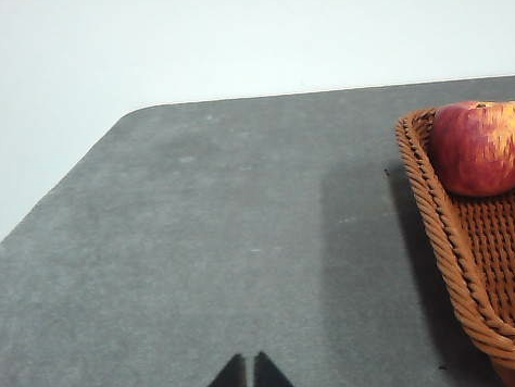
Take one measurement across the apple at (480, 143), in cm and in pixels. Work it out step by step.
Real span ≈ 6.7 cm
Endpoints: (480, 101), (480, 196)
Apparent span = 196 − 101 = 95 px
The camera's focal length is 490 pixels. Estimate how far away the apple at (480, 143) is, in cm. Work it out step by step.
Depth = focal length × real span ÷ apparent span = 490 × 6.7 ÷ 95 = 34.6 cm
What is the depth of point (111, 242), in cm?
40.9
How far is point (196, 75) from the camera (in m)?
0.698
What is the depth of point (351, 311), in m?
0.308
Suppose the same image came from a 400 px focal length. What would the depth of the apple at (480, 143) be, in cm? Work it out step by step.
Depth = focal length × real span ÷ apparent span = 400 × 6.7 ÷ 95 = 28.2 cm
